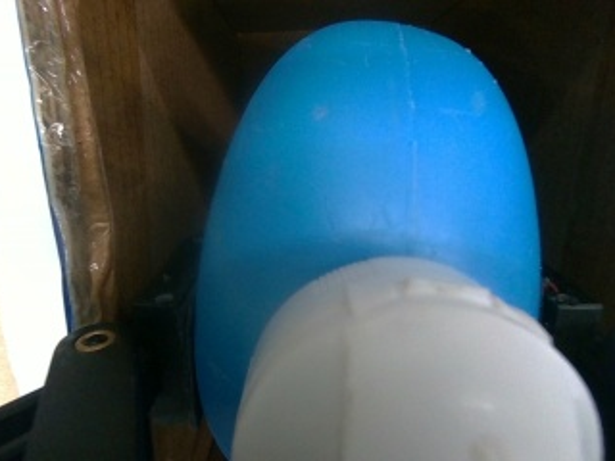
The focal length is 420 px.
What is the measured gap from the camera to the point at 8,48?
0.20 m

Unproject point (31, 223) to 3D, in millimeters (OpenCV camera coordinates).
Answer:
(-145, -4, 216)

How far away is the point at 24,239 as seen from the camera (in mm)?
218

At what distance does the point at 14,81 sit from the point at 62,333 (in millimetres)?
134

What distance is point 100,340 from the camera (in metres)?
0.07

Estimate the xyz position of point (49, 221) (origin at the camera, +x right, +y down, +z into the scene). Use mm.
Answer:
(-136, -5, 216)

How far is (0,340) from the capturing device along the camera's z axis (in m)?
0.24

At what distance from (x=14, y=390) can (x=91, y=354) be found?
25.0 cm

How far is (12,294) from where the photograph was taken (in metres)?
0.23

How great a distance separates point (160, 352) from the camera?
7.4 cm

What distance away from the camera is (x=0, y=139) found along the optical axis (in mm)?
205

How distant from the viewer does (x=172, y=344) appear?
73 mm

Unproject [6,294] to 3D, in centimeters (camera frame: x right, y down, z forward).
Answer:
(-16.7, 3.6, 22.6)

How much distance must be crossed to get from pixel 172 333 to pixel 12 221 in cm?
19.5

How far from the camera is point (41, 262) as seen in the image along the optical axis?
22.1cm
